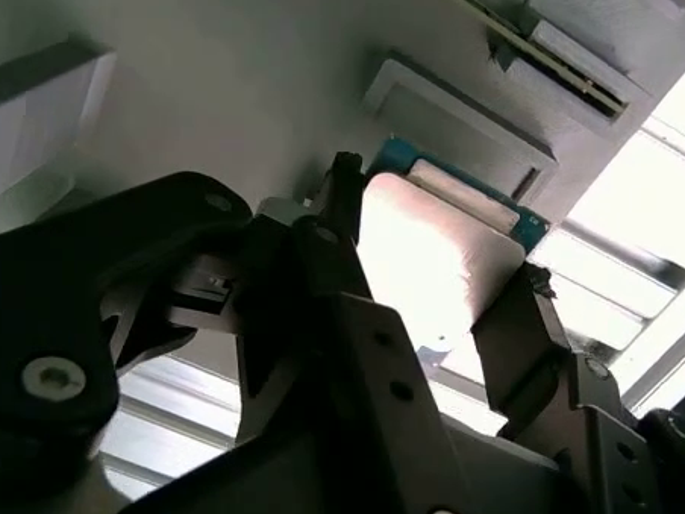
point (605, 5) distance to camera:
6.2 in.
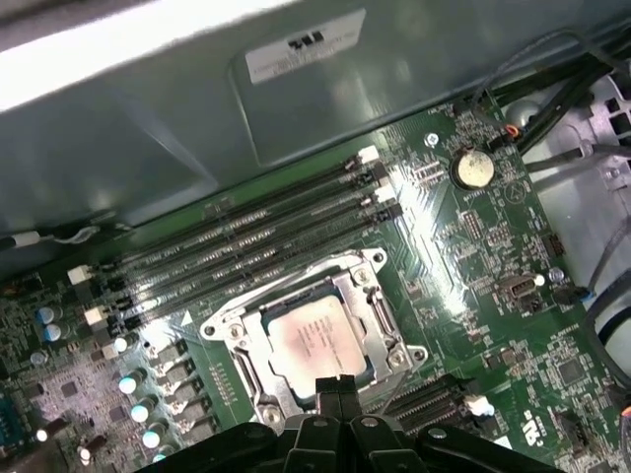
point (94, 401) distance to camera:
7.6 in.
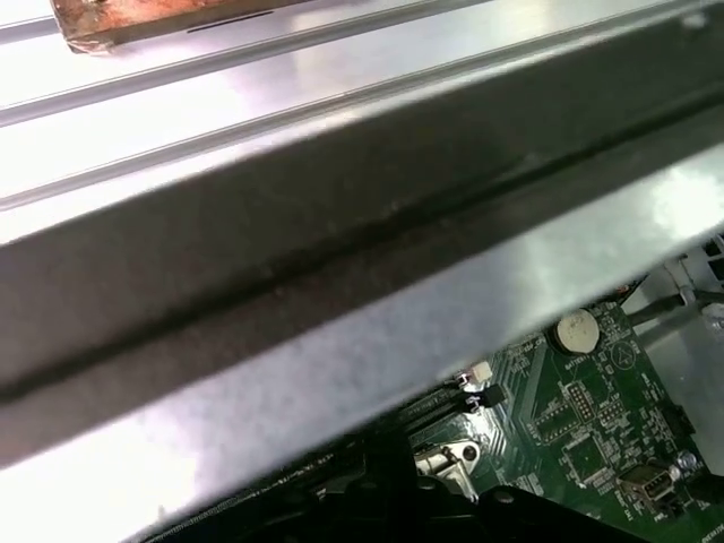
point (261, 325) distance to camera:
1.1 in.
